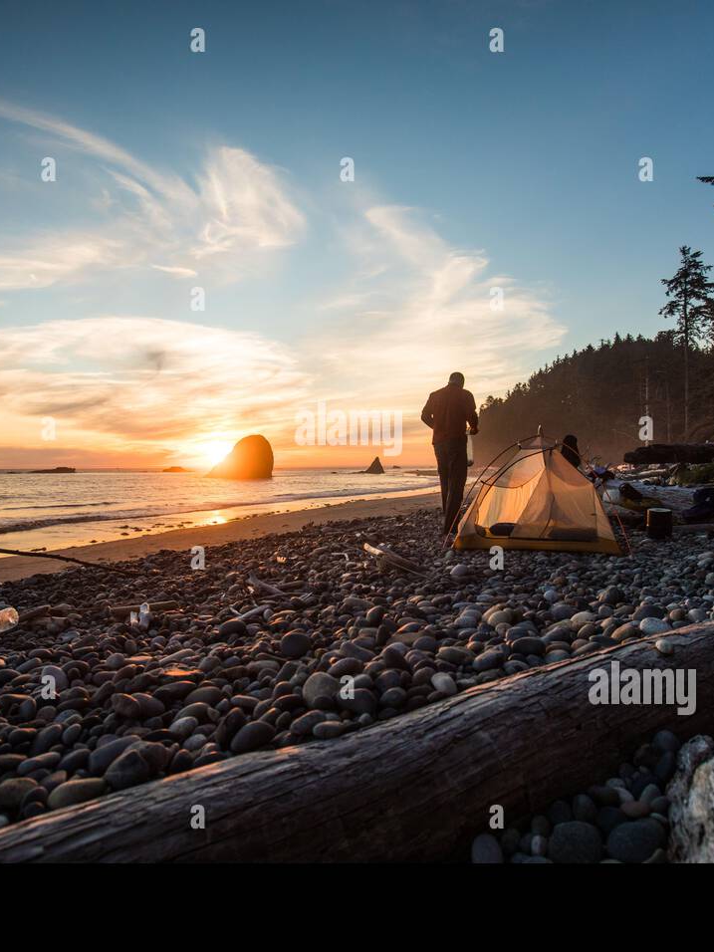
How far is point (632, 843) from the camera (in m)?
2.289
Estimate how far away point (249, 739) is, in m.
3.170
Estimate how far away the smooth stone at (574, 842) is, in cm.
229.7
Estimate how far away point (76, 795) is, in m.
2.658
